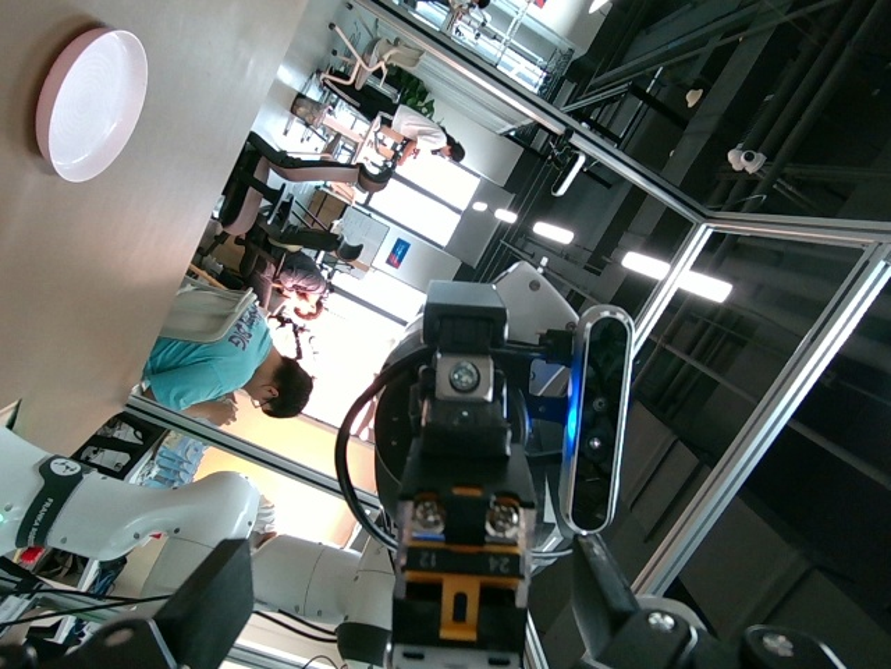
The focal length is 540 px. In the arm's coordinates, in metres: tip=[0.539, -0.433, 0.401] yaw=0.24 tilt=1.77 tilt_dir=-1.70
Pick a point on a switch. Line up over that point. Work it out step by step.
Switch: at (457, 565)
Going straight down, the gripper lands: left of the picture
Gap right in the picture ≈ 0.038 m
Gap up in the picture ≈ 0.037 m
Picture right, in the arm's axes = (cos(yaw), sin(yaw)) = (cos(0.24), sin(0.24)) = (0.971, 0.238)
Picture up, in the arm's axes = (-sin(yaw), cos(yaw)) = (-0.238, 0.971)
Move = gap right * picture right + gap up * picture up = 0.038 * (0.971, 0.238) + 0.037 * (-0.238, 0.971) = (0.028, 0.045) m
New position = tip + move = (0.539, -0.433) + (0.028, 0.045) = (0.567, -0.388) m
Length of the move = sqrt(0.028^2 + 0.045^2) = 0.053 m
Lined up already (within 0.02 m)? 0.053 >= 0.02, so no
